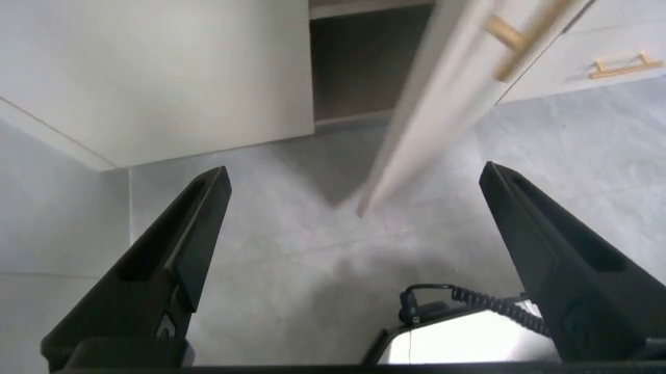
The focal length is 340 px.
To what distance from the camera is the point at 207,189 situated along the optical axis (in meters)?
0.12

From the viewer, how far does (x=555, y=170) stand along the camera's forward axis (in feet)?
2.62

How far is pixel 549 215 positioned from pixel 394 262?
64.0 cm

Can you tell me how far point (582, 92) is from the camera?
2.805 feet

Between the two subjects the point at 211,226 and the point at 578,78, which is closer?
the point at 211,226

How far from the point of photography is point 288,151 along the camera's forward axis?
2.455 feet

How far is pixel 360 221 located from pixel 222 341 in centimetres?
37.0

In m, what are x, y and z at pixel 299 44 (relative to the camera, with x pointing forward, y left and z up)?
(0.436, 0.043, 0.187)

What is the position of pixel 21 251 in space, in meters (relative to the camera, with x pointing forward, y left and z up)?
(0.456, 0.421, -0.085)

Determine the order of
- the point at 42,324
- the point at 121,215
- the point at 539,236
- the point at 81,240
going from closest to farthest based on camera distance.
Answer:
the point at 539,236 < the point at 42,324 < the point at 81,240 < the point at 121,215

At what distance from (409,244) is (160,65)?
56.2cm

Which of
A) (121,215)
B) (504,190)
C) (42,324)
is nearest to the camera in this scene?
(504,190)

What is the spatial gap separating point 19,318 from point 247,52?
1.481 ft

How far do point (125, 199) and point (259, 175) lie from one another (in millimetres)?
281

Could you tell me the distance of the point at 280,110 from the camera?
0.58 m

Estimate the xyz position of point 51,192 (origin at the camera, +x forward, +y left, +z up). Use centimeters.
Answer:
(52.6, 43.8, -0.5)

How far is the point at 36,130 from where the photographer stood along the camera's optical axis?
0.50m

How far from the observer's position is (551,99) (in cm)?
84.3

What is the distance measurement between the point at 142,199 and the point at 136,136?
8.03 inches

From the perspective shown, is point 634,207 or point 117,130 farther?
point 634,207

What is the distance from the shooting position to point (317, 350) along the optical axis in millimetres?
681

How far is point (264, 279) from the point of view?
700mm

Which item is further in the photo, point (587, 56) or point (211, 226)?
point (587, 56)
